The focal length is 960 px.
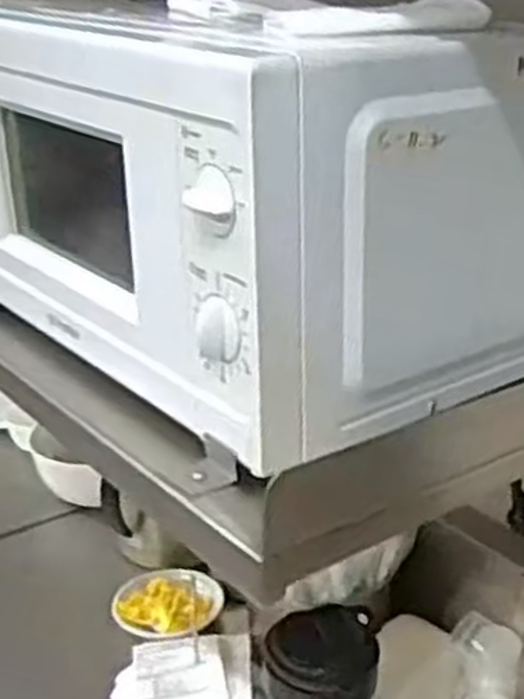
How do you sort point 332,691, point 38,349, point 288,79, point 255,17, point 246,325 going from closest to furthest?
point 288,79, point 246,325, point 255,17, point 332,691, point 38,349

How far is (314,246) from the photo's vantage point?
1.754 feet

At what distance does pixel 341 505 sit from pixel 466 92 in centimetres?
25.7

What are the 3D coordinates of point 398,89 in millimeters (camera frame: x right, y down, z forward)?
(76, -145, 534)

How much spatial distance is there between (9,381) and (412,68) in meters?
0.412

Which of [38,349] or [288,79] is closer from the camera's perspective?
[288,79]

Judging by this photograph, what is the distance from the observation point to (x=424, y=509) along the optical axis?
0.590m

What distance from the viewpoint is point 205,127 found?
1.733 feet

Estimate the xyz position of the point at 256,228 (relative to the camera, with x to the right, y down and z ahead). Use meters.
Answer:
(-0.002, -0.064, 0.511)

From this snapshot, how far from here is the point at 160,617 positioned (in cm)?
99.5

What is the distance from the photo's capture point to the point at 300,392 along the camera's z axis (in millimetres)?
564

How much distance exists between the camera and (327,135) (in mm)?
513

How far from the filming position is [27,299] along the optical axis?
80.6cm

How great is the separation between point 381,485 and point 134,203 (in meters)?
0.238

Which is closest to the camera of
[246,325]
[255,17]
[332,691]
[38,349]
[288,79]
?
[288,79]

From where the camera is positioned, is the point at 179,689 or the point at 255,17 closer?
the point at 255,17

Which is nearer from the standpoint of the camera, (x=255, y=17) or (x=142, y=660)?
(x=255, y=17)

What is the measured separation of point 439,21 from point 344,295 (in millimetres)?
176

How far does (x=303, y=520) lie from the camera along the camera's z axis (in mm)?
525

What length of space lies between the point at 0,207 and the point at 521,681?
1.949 feet

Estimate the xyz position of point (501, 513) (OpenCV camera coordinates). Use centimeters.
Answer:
(19.5, 13.4, 76.8)

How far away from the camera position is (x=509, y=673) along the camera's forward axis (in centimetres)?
81.7

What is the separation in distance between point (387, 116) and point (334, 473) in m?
0.201
